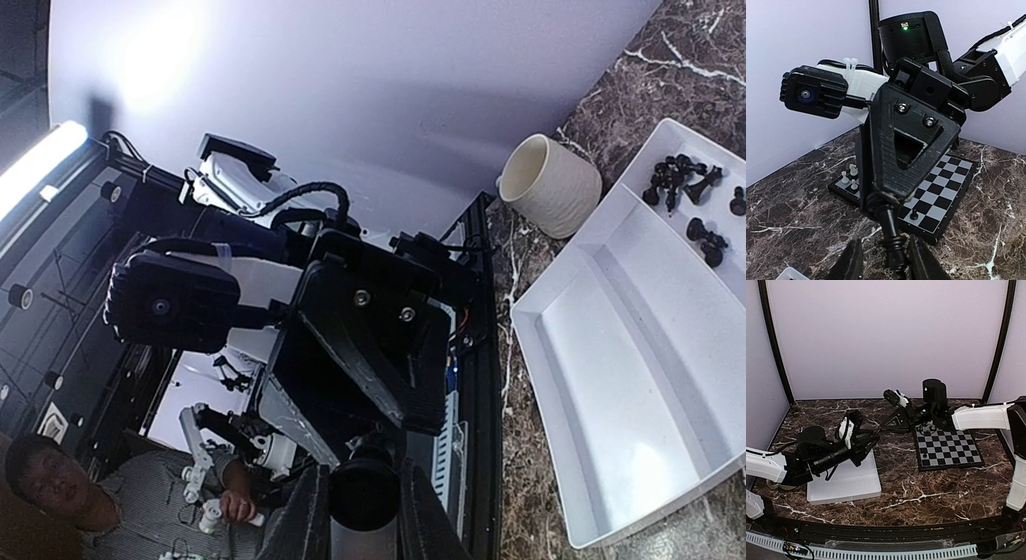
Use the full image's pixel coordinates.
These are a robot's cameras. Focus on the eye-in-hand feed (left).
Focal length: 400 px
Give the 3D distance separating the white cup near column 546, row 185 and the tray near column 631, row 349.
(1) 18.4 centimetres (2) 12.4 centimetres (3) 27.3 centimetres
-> 1
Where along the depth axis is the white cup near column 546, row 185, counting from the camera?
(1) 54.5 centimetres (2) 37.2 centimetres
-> 2
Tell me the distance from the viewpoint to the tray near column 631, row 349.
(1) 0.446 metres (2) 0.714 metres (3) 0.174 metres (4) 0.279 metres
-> 4
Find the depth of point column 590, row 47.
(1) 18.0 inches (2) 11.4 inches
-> 1
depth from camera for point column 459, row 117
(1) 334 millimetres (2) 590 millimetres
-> 2
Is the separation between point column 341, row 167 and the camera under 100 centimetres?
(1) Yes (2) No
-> 1
